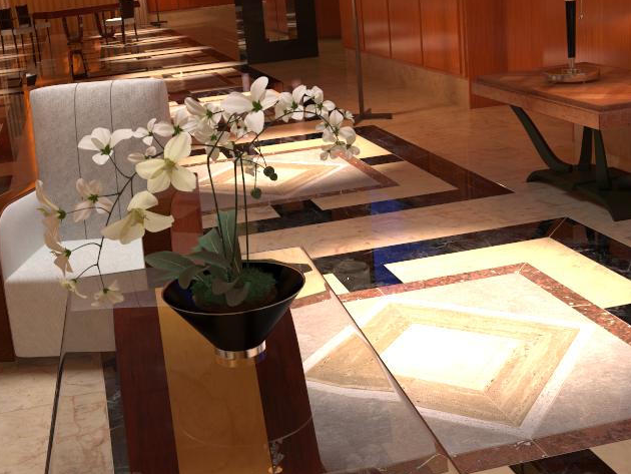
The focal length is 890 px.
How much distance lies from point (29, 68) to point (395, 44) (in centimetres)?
751

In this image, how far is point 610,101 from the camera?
4.02 meters

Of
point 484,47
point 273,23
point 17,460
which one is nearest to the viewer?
point 17,460

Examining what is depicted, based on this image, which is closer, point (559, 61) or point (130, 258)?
point (130, 258)

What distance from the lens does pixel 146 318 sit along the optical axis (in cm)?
233

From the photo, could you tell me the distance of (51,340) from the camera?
316 centimetres

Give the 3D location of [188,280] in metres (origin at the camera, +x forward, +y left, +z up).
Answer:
(1.86, 0.27, -0.09)

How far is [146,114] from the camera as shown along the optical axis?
3357mm

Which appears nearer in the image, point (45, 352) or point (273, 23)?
point (45, 352)

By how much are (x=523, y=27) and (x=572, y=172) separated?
8.18ft

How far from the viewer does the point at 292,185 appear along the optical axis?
543 centimetres

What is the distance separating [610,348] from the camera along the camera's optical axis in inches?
122

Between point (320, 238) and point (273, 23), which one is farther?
point (273, 23)

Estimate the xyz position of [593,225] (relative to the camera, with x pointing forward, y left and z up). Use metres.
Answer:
(4.30, -1.30, 0.06)

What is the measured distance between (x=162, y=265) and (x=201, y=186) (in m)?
3.56

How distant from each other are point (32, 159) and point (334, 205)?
303cm

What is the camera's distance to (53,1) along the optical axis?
21342 mm

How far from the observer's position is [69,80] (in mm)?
11705

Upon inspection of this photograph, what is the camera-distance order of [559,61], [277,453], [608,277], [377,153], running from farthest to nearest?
[559,61], [377,153], [608,277], [277,453]

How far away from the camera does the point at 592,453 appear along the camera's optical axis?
252cm

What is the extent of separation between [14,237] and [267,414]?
5.64 ft

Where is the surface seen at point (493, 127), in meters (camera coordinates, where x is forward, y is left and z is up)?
(6.57, -1.30, 0.80)

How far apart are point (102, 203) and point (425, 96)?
6383 mm
